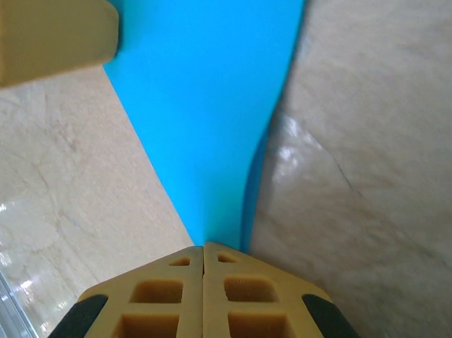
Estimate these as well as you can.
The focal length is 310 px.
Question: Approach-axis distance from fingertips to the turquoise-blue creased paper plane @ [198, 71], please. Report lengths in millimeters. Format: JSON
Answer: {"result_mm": 13}

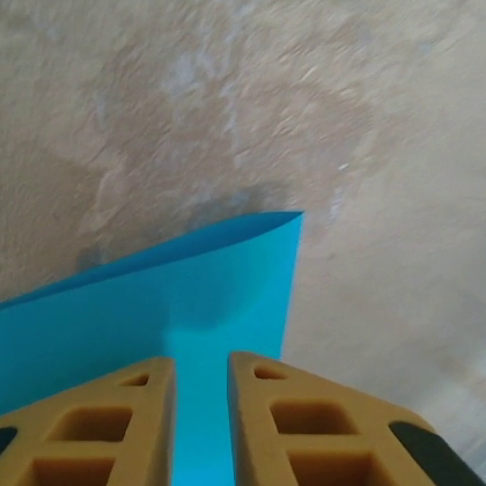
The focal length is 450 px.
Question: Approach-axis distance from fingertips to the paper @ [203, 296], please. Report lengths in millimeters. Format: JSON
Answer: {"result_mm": 16}

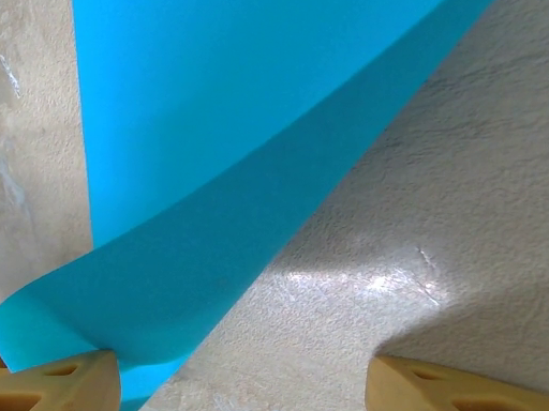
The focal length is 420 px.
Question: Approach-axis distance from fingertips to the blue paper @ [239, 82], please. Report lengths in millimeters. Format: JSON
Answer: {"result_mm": 8}

